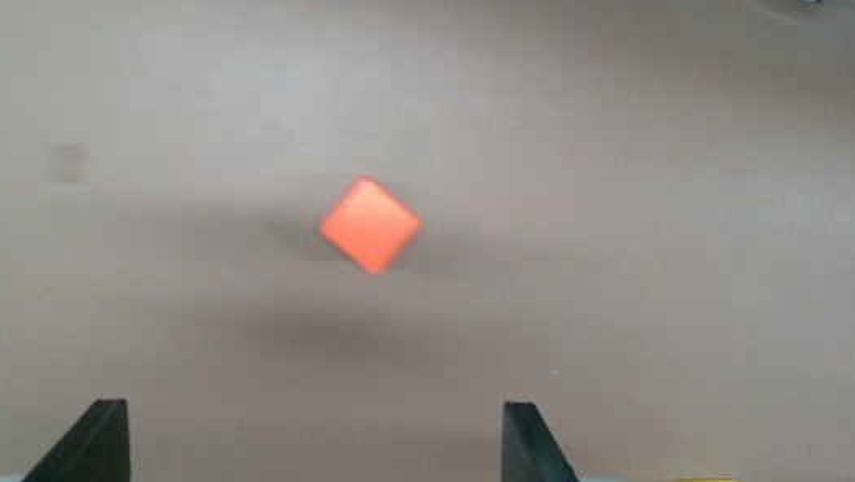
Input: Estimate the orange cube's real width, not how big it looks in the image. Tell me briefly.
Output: I'd put it at 5.4 centimetres.
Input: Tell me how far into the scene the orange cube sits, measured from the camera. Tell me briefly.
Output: It's 44.3 centimetres away.
